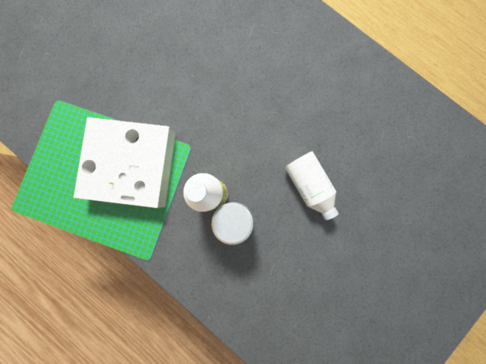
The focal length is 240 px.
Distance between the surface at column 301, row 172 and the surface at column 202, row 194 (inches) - 9 inches
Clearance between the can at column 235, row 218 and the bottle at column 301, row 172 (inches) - 4 inches
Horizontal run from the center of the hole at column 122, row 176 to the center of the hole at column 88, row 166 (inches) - 3 inches
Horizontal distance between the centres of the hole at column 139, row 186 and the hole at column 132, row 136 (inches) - 4 inches
